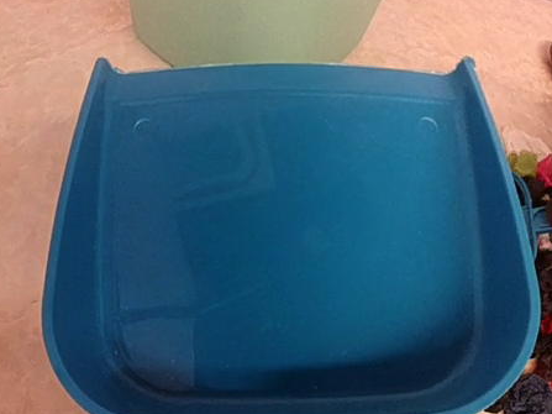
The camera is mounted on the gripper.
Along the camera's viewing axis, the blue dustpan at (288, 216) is 11.6 cm out.
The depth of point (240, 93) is 13.2 cm.
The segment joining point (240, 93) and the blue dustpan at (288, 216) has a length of 4.4 cm.
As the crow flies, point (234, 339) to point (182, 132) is 6.2 cm.
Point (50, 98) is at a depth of 32.2 cm.
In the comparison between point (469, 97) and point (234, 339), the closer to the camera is point (234, 339).
